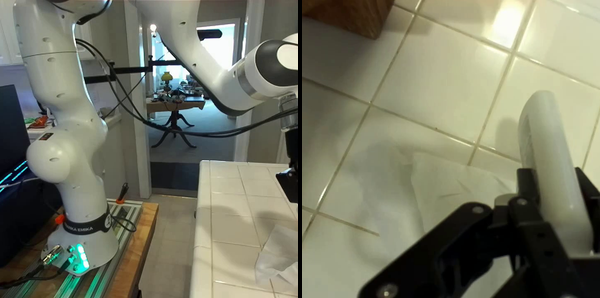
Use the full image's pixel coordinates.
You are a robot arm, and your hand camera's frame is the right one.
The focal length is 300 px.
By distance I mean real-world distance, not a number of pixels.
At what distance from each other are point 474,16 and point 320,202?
249 millimetres

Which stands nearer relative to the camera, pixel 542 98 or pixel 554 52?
pixel 542 98

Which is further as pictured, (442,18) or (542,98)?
(442,18)

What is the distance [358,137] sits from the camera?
31.2 cm

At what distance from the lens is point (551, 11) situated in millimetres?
340

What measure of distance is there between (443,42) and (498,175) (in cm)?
15.6

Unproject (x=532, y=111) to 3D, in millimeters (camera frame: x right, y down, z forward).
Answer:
(51, -24, 188)

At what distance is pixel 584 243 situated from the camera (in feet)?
0.40

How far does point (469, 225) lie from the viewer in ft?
0.36

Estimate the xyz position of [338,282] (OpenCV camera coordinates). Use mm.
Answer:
(-97, 117, 283)

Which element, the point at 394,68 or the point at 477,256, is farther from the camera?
the point at 394,68

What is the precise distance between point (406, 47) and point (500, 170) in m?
0.17

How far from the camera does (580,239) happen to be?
12.1 centimetres

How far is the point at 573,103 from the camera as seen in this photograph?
0.31 meters

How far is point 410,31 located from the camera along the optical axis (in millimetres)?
337

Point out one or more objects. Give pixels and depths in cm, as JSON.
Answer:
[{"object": "bottle", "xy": [552, 144], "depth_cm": 15.8}]

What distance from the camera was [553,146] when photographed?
0.16 meters

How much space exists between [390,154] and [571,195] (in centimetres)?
20.8
